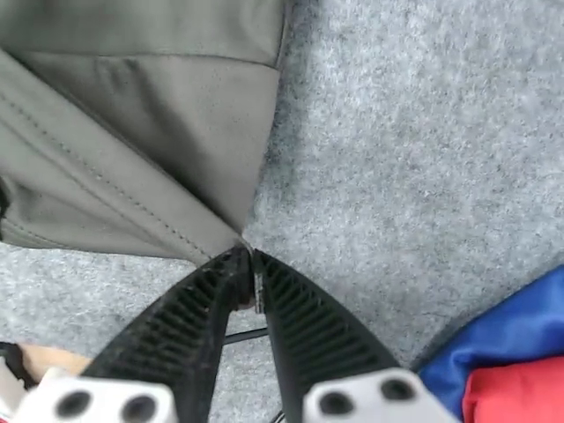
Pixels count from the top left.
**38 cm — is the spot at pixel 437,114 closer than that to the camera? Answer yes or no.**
yes

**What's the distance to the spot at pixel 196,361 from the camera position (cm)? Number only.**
8.5

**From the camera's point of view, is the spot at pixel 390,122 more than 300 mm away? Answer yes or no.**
no

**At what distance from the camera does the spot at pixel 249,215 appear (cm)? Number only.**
17.9

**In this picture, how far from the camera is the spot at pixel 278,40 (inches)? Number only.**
6.2

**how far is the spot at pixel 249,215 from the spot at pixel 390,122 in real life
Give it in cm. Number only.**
7.3

